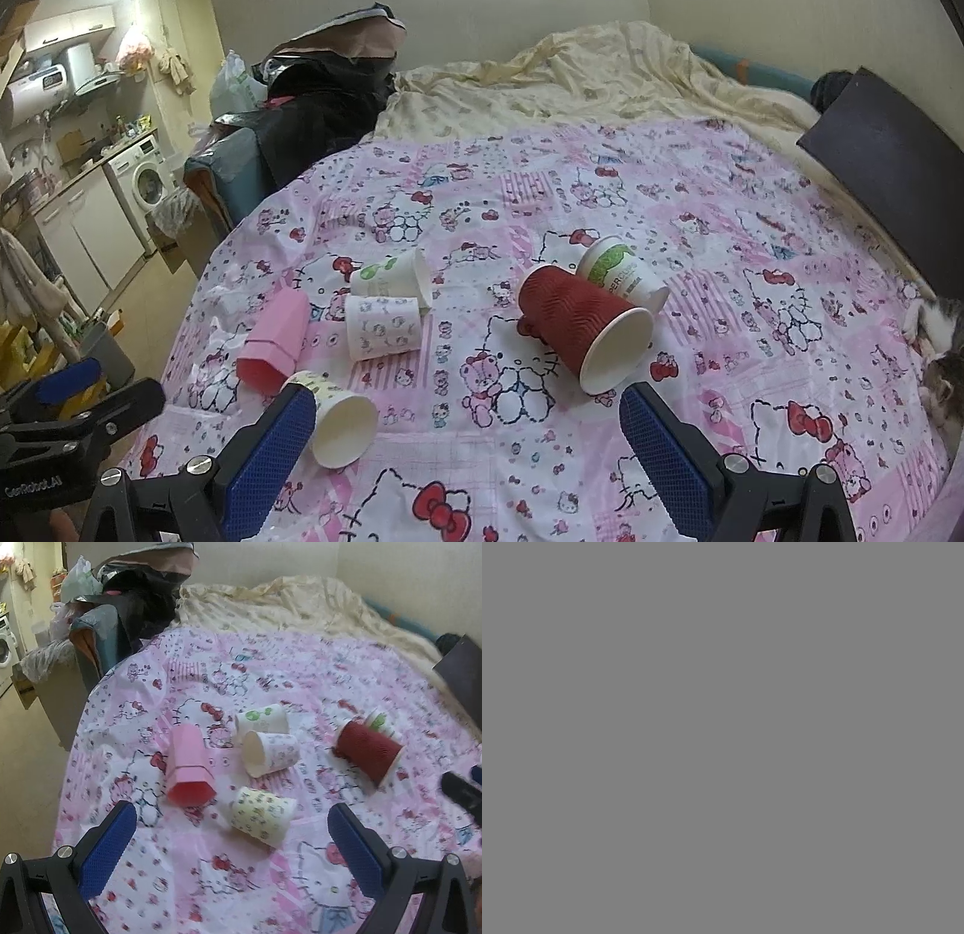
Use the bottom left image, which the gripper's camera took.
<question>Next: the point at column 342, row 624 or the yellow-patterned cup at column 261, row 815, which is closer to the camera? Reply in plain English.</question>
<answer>In this photo, of the point at column 342, row 624 and the yellow-patterned cup at column 261, row 815, the one closer to the camera is the yellow-patterned cup at column 261, row 815.</answer>
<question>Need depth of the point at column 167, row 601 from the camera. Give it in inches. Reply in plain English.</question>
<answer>The point at column 167, row 601 is at a depth of 38.7 inches.</answer>
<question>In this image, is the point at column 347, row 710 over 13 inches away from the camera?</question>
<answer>Yes</answer>
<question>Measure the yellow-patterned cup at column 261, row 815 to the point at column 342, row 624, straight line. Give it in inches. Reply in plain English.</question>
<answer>Going straight from the yellow-patterned cup at column 261, row 815 to the point at column 342, row 624 covers 49.6 inches.</answer>
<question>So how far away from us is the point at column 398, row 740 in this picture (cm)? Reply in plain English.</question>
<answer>From the viewpoint of this photo, the point at column 398, row 740 is 36.9 centimetres away.</answer>
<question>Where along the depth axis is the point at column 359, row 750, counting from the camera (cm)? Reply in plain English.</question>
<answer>Seen from the camera, the point at column 359, row 750 lies at a depth of 36.4 centimetres.</answer>
